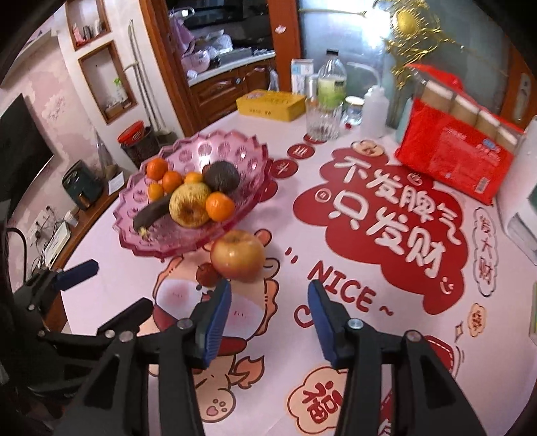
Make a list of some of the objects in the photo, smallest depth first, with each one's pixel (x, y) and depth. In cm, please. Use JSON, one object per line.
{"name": "red yellow apple", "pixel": [238, 255], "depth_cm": 22.2}
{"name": "orange", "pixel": [220, 207], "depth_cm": 26.1}
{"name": "yellow pear", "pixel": [187, 208], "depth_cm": 27.3}
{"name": "pink glass fruit bowl", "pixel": [165, 238], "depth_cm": 28.3}
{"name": "avocado", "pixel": [222, 176], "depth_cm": 28.6}
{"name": "orange", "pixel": [191, 177], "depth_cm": 31.0}
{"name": "orange", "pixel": [155, 169], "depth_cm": 31.8}
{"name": "orange", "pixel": [155, 191], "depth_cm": 31.9}
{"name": "orange", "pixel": [171, 180], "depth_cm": 32.6}
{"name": "white plastic bottle", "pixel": [375, 111], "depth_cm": 36.4}
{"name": "green liquid bottle", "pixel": [332, 75], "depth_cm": 38.0}
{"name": "small glass jar", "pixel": [354, 105], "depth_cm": 40.9}
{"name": "yellow box", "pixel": [280, 106], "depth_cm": 45.4}

